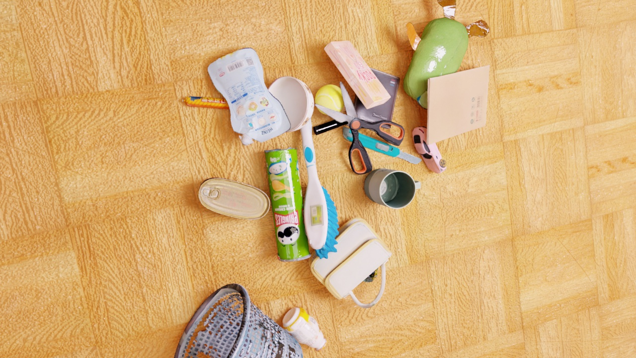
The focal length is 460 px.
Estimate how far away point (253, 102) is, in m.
0.904
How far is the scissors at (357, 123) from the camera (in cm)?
99.0
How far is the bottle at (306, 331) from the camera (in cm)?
101.0
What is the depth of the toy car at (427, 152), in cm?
105.5
